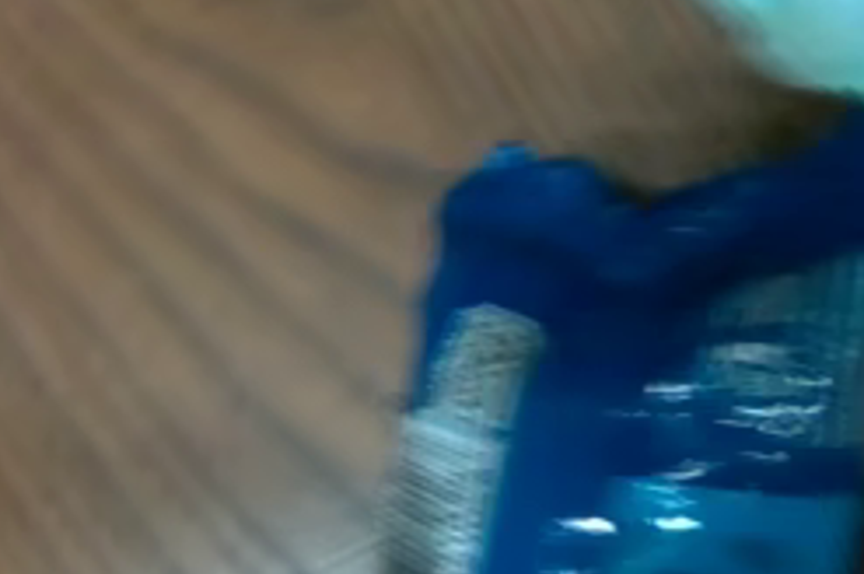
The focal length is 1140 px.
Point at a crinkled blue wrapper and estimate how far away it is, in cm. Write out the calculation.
Location: (627, 509)
Opposite edges: (395, 481), (854, 573)
Size in the image = √((854 - 395)² + (573 - 481)²) = 468 px
Actual size ≈ 4.5 cm
Depth = focal length × actual size / size in the image = 1140 × 4.5 / 468 = 11.0 cm
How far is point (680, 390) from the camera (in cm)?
10.3
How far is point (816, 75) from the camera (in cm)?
10.6
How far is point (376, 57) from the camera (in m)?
0.147
